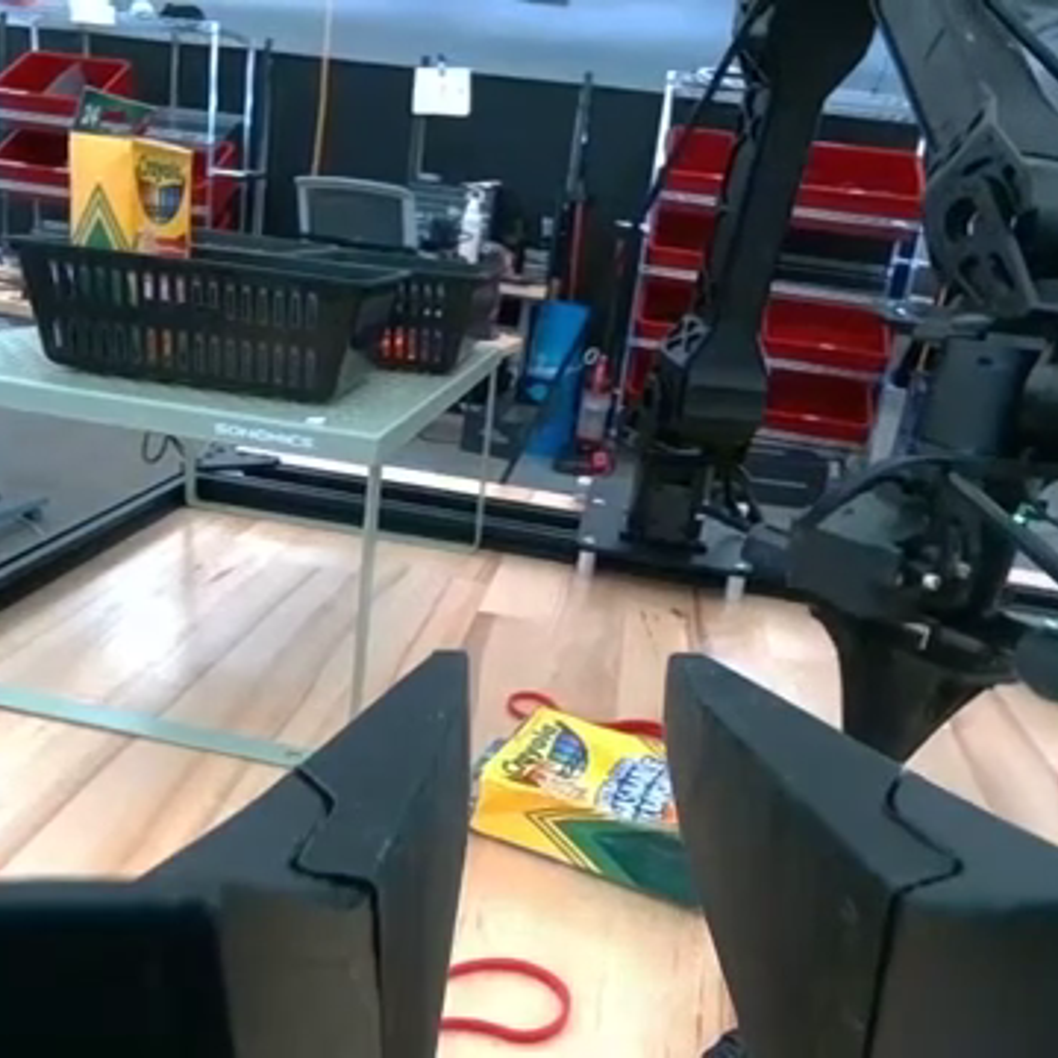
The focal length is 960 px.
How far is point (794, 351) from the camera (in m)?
3.760
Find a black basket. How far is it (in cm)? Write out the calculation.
Position in the image: (260, 324)
Edge pixels: (193, 383), (211, 252)
Size in pixels = √((211 - 193)² + (383 - 252)²) = 132 px
Physical size ≈ 5.6 cm
Depth = focal length · physical size / size in pixels = 960 · 5.6 / 132 = 40.7 cm
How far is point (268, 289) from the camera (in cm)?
38.4
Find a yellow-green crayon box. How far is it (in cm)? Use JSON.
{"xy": [574, 797], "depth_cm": 37.7}
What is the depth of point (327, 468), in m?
0.790
